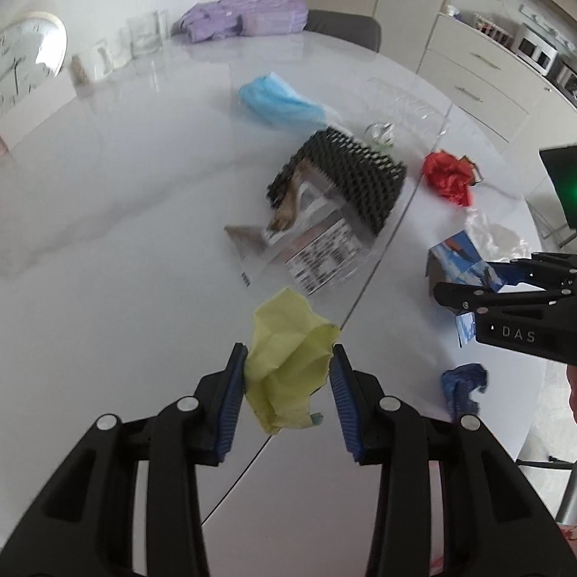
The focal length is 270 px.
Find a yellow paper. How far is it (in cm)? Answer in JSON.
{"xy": [288, 373], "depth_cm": 10.4}
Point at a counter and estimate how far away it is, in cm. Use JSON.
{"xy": [115, 222], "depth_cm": 21.9}
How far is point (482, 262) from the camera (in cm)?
18.1
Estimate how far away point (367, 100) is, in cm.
34.2
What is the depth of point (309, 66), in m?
0.386
